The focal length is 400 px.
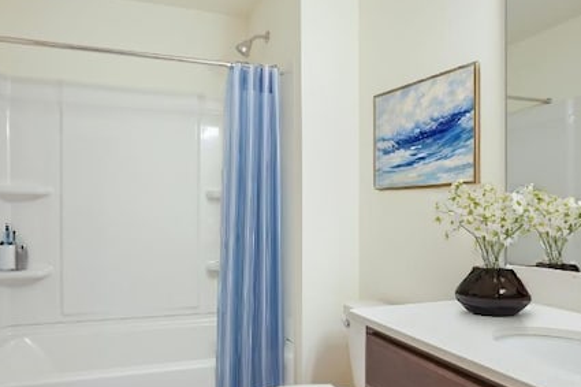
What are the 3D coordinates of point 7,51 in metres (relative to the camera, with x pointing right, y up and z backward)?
(-1.70, 0.86, -2.27)

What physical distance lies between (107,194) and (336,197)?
1484 millimetres

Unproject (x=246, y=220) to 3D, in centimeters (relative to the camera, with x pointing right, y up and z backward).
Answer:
(-22, -14, -197)

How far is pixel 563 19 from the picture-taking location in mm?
1340

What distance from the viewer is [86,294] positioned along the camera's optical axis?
7.90 feet

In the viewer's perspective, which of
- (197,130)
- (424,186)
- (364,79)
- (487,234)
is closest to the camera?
(487,234)

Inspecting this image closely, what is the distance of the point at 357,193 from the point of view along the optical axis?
2.12 metres

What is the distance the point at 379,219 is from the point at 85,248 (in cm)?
180

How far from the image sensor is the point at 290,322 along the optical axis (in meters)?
2.06

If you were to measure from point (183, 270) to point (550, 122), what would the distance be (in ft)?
7.05

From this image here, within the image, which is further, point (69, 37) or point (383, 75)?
point (69, 37)

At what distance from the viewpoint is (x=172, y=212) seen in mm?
2671

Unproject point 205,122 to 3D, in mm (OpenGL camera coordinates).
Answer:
(-601, 493, -2783)

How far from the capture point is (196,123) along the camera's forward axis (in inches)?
109

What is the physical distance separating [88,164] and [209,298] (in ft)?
3.97

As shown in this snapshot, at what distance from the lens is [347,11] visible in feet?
7.00

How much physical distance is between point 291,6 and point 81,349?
91.7 inches

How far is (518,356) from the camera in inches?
34.3

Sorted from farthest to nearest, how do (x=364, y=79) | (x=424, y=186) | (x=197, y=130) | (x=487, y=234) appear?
1. (x=197, y=130)
2. (x=364, y=79)
3. (x=424, y=186)
4. (x=487, y=234)

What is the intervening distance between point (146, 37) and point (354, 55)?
1387 mm

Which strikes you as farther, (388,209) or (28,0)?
(28,0)

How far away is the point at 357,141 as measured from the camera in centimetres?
213

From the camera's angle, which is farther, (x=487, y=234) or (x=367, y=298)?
(x=367, y=298)
